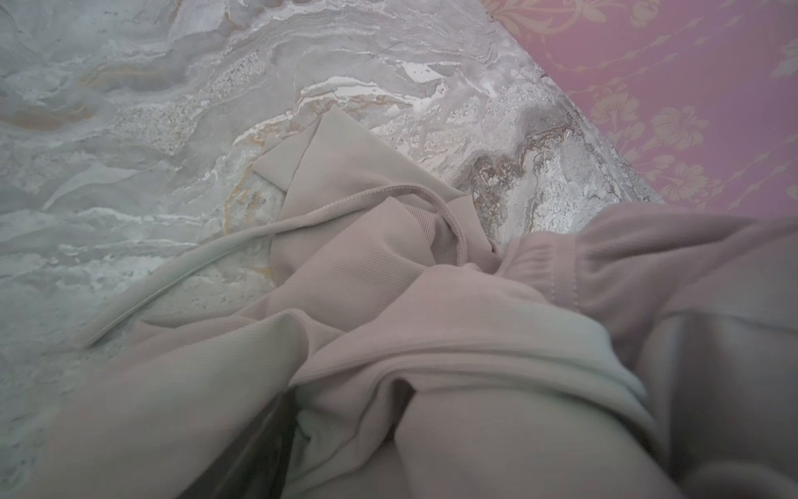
hand lateral shift for the cloth @ (530, 416)	Right: 30 millimeters
the cloth @ (530, 416) distance to camera	62 millimeters
